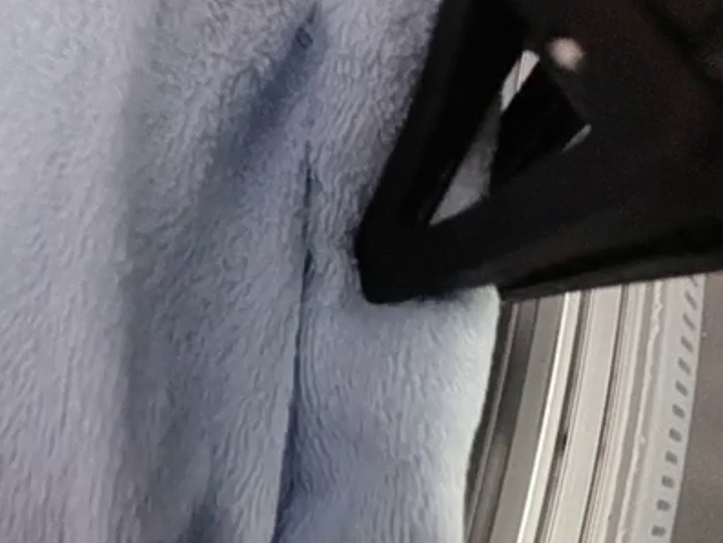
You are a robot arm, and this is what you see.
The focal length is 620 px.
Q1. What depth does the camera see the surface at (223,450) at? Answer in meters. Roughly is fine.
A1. 0.11 meters

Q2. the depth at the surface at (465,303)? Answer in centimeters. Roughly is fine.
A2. 11 centimeters

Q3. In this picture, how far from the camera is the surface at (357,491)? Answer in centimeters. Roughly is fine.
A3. 10 centimeters

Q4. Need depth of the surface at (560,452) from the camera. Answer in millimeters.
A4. 191 millimeters

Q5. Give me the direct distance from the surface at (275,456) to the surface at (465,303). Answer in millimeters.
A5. 45 millimeters

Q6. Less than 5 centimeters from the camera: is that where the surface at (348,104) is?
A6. no

